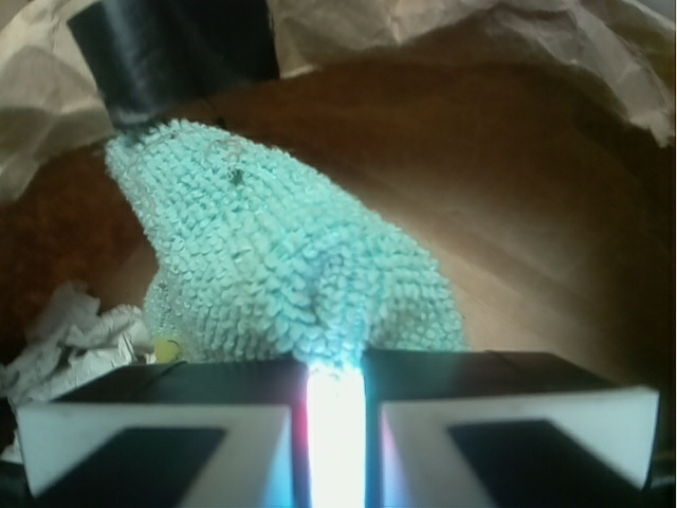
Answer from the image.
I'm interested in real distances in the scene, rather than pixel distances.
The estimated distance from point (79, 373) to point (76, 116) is 91 millimeters.
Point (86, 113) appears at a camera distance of 63 millimeters.
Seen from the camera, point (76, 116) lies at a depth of 63 millimeters.
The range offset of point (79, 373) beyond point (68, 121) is 51 millimeters.
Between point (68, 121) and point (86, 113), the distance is 4 millimeters.
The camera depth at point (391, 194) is 144 millimeters.
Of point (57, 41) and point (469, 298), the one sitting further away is point (469, 298).
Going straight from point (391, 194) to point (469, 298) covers 53 millimeters.
